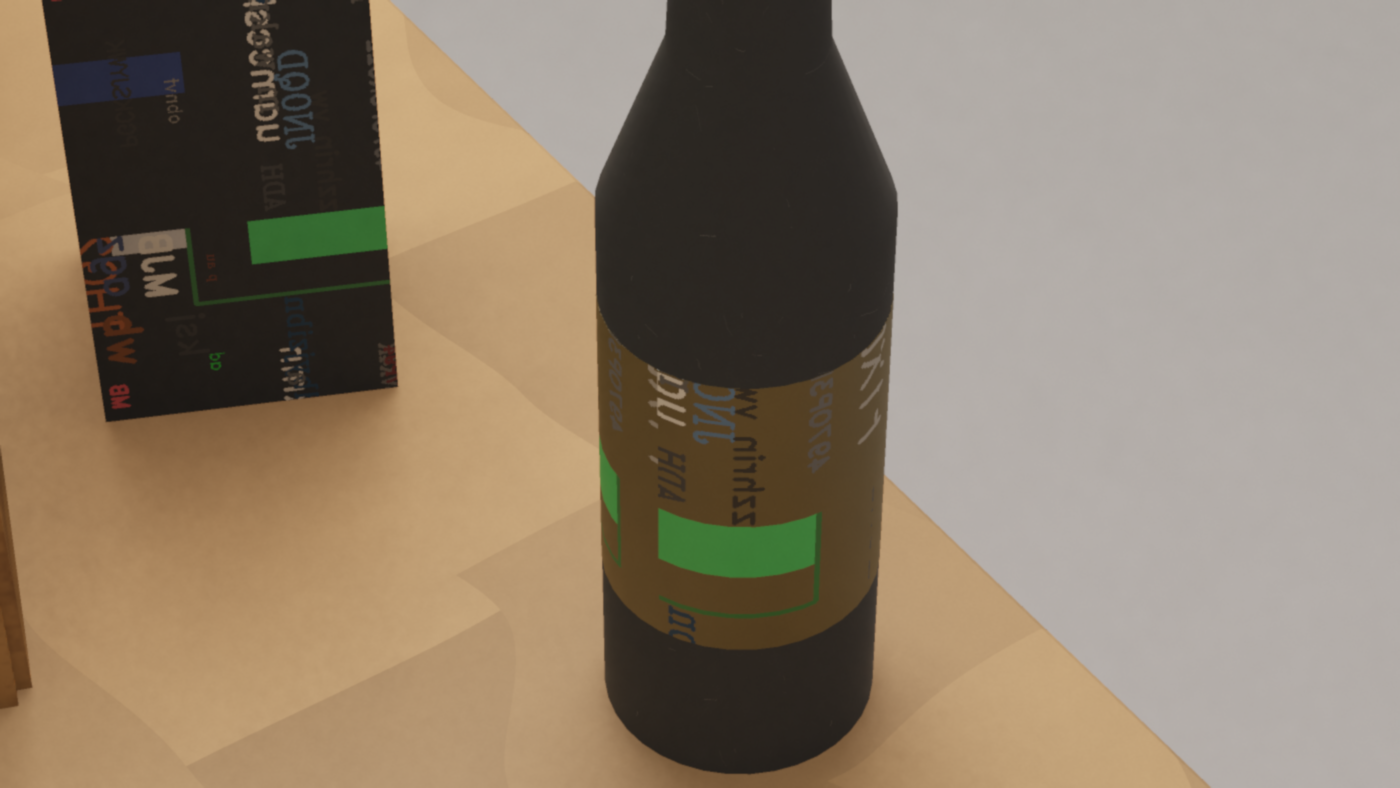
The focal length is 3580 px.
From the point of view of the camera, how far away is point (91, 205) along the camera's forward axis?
81.3 centimetres

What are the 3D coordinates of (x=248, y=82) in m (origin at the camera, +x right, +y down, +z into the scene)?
(-0.100, -0.069, 0.797)

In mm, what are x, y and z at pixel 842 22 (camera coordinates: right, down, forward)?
(82, -215, 2070)

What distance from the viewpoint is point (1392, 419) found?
1830mm

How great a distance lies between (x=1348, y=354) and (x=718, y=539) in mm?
1184

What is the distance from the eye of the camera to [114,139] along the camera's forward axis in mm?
801

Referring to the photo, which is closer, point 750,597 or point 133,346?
point 750,597

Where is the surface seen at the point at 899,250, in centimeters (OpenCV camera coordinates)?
(10.7, -7.7, 192.4)

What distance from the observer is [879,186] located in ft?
2.28

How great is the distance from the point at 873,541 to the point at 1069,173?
123.5 cm

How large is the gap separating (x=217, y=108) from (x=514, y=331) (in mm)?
114

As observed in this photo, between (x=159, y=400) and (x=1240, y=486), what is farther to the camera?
(x=1240, y=486)

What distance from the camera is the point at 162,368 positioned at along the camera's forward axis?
85.0 cm

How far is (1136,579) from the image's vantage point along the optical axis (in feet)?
5.73

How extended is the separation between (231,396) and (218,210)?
0.06 m

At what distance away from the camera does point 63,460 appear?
2.789 feet

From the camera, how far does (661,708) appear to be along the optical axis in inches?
30.43

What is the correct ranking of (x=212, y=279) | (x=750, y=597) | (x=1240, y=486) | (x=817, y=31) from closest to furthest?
(x=817, y=31) < (x=750, y=597) < (x=212, y=279) < (x=1240, y=486)

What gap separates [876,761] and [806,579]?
0.199ft

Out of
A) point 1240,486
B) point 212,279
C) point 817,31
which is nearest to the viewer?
point 817,31

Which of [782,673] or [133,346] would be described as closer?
[782,673]

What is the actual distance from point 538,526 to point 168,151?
12.2 cm

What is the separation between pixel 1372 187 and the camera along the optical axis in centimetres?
196.4
